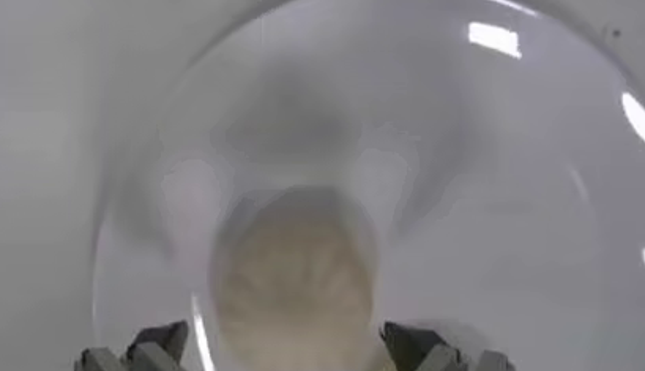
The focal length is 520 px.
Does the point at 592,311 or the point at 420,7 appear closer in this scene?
the point at 420,7

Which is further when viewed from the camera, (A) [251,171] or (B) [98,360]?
(A) [251,171]

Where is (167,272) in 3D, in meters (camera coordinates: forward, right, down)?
(0.260, -0.081, 0.045)

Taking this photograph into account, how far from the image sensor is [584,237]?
0.302 metres

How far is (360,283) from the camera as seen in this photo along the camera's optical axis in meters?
0.281

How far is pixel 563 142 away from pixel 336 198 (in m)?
0.126

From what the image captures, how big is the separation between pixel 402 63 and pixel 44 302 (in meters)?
0.226

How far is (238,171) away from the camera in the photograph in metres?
0.266

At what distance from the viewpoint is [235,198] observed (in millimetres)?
267

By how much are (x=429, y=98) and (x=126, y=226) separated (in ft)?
0.558

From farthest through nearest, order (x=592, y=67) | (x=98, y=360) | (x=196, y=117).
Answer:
(x=592, y=67) → (x=196, y=117) → (x=98, y=360)

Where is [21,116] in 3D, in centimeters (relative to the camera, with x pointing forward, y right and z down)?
(25.7, -15.9, -3.7)

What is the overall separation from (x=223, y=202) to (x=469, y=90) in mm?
141

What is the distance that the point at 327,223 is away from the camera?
277 millimetres

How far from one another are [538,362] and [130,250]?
0.762 feet

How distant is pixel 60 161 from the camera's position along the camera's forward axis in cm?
26.0

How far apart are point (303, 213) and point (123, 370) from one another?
0.142 m

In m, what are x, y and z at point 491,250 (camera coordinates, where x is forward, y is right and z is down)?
(0.293, 0.091, 0.036)

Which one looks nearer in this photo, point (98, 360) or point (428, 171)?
point (98, 360)

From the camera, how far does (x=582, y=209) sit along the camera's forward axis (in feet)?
0.988

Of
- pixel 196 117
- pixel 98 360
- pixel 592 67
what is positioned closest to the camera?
pixel 98 360

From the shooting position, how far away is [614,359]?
11.96 inches

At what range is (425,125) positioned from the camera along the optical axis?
283 mm
